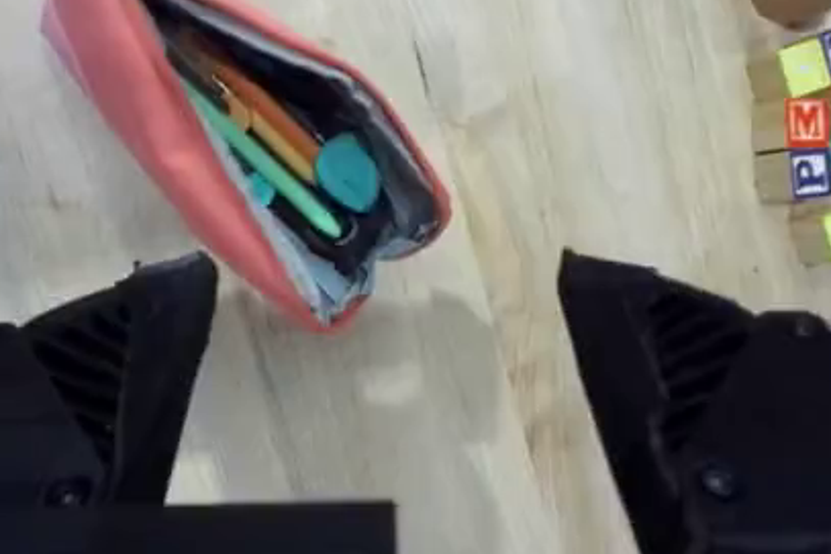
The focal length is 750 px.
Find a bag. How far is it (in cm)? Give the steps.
Pixel: (111, 54)
Edge pixels: (149, 172), (290, 31)
Size in the image = √((290 - 149)² + (172 - 31)²) = 199 px
Actual size ≈ 9.0 cm
Distance from the camera = focal length × actual size / size in the image = 750 × 9.0 / 199 = 33.9 cm
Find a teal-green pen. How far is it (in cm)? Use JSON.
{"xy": [278, 178], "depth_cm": 37.3}
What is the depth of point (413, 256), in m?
0.425
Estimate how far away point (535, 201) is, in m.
0.441
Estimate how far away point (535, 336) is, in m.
0.440
